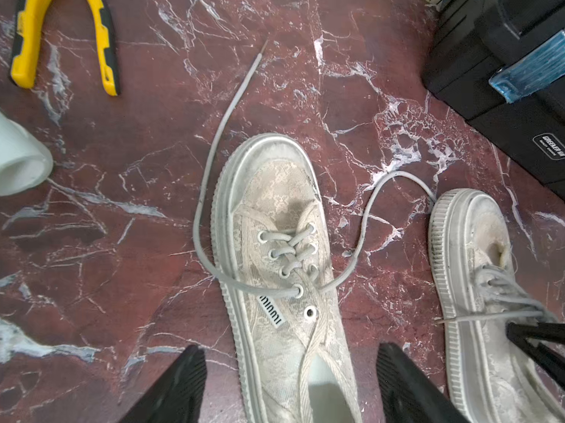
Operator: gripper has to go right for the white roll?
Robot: No.
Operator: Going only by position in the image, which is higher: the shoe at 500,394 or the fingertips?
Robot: The fingertips.
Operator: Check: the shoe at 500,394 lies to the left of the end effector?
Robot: No.
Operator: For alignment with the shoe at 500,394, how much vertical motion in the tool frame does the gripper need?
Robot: Down by 17.6 centimeters.
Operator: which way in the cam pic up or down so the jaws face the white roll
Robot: Up.
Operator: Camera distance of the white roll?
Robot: 15.2 centimeters.
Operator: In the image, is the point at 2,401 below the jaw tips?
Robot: Yes.
